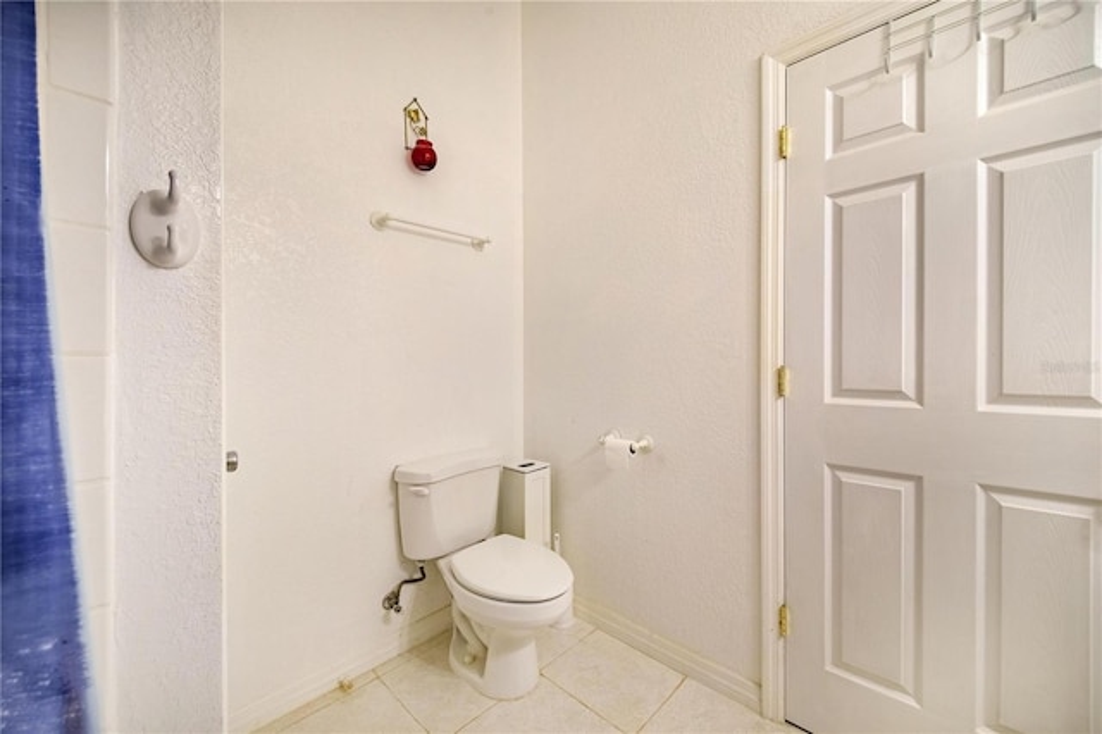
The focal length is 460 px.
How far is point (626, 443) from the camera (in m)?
1.66
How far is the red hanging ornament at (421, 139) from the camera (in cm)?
166.6
